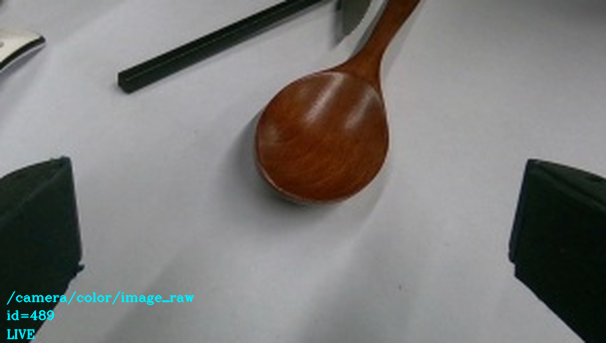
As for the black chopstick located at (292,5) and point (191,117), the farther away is the black chopstick located at (292,5).
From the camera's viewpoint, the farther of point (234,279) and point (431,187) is point (431,187).
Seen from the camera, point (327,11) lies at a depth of 20.6 centimeters.
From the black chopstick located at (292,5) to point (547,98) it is 11.9 centimeters.
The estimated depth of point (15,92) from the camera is 14.3 centimeters.
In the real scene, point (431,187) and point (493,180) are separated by 2.5 centimeters, point to point.
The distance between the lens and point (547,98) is 20.6 centimeters.
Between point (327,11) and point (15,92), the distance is 13.5 centimeters.
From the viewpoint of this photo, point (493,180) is 17.1 centimeters away.
